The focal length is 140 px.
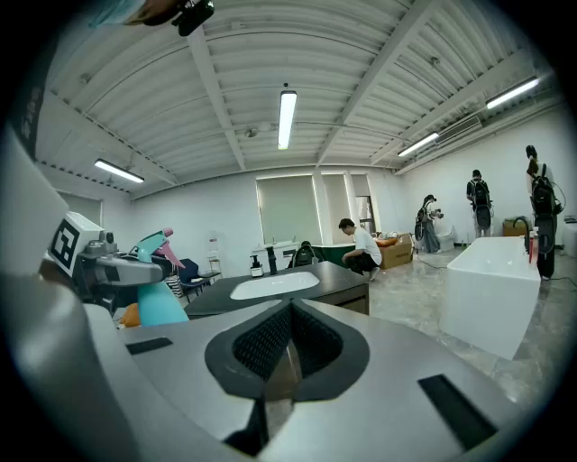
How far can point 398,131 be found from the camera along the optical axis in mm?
2201

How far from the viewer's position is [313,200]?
3.744 m

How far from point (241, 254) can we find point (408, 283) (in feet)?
11.466

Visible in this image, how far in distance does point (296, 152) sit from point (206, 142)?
206.5 centimetres

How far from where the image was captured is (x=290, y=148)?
2.912 meters

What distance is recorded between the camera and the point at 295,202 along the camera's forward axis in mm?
3652

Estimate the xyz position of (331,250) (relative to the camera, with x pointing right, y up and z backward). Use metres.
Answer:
(0.902, -0.408, -2.930)

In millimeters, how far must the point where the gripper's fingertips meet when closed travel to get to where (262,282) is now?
702

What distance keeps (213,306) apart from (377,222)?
4652 mm

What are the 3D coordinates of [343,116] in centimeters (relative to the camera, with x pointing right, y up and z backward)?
(91.7, 198.1, -183.9)

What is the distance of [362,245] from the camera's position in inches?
75.12

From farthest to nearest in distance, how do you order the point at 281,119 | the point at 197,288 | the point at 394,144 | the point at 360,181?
the point at 360,181 > the point at 394,144 > the point at 197,288 > the point at 281,119

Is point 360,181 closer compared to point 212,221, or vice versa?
point 212,221

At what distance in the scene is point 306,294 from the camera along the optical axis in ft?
1.757

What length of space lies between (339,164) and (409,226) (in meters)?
3.308

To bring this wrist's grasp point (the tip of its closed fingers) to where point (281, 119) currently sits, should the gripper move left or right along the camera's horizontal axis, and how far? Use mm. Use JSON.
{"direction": "left", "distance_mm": 116}

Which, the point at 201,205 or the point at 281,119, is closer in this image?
the point at 281,119

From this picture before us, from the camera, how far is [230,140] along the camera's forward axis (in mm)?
2025

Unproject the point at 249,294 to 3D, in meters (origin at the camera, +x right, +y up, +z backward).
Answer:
(-0.201, -0.305, -0.615)

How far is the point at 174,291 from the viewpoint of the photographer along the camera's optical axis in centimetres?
233.7

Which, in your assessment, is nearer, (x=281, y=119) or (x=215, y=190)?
(x=281, y=119)

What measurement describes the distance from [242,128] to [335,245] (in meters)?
3.006

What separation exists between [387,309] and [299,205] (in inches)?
119.41

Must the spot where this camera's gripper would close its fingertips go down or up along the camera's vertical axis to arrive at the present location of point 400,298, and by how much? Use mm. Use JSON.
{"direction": "down", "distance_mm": 808}

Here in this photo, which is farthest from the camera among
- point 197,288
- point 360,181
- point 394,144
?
point 360,181

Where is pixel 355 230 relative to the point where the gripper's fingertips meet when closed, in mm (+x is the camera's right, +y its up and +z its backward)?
(1046, 76, -1945)

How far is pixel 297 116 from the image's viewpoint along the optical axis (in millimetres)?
1947
